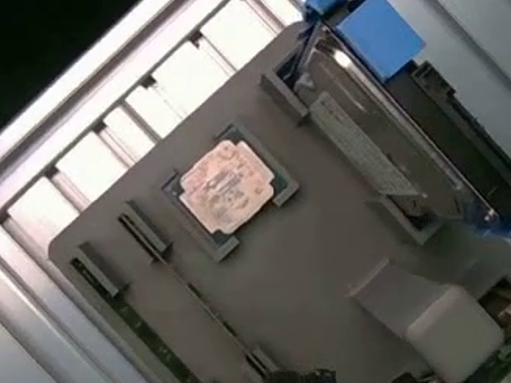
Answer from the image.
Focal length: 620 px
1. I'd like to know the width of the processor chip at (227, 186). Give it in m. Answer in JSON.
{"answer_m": 0.049}
